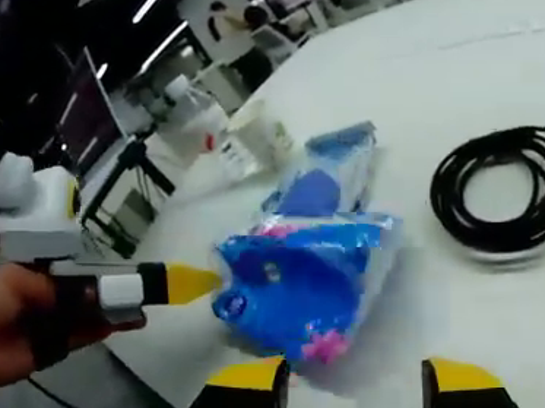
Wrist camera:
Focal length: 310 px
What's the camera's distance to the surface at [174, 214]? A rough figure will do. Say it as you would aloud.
Fifty-six centimetres
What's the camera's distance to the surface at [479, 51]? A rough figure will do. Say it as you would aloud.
Thirty-three centimetres
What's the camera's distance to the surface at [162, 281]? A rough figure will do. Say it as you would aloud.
Twenty centimetres
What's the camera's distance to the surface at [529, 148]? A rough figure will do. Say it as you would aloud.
Seventeen centimetres
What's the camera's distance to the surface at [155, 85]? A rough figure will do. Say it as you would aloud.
Four hundred fifty-two centimetres
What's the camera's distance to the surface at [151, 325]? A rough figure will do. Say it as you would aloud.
Thirty-five centimetres
